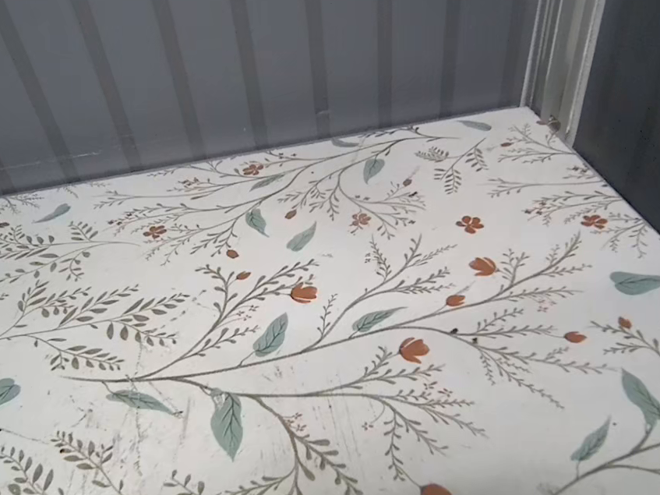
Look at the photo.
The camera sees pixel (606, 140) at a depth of 0.44 metres.
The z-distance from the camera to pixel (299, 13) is 0.43 metres.
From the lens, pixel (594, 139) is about 0.45 metres away.
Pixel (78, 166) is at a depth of 0.46 metres.
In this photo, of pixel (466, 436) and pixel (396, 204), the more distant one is pixel (396, 204).
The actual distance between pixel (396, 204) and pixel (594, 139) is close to 0.20 metres.
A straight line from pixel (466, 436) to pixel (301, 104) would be 0.32 metres long.
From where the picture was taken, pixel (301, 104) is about 0.47 metres away.
